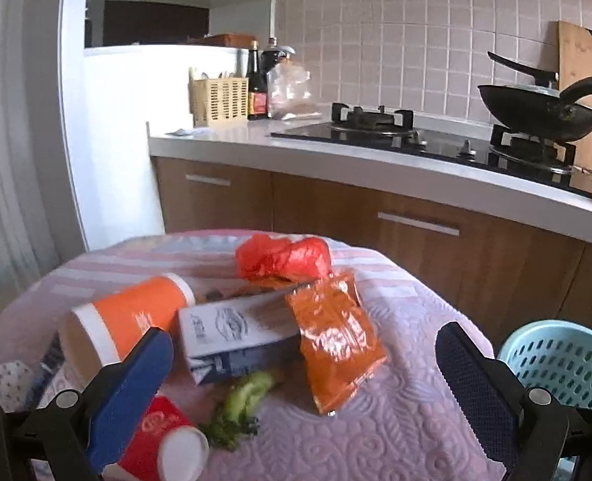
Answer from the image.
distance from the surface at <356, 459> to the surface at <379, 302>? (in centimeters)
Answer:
The actual distance between the surface at <356, 459> and the surface at <379, 302> is close to 19.0 centimeters.
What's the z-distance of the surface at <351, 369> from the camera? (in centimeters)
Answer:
From where the picture was taken, the surface at <351, 369> is about 24.9 centimeters away.
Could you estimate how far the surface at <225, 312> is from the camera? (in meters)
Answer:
The distance between the lens and the surface at <225, 312> is 0.260 meters.
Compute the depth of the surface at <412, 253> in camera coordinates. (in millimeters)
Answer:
In this image, the depth of the surface at <412, 253> is roughly 555 millimeters.
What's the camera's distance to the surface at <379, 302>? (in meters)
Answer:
Looking through the camera, the surface at <379, 302> is about 0.359 meters away.
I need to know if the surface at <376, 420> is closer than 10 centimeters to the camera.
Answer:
No.
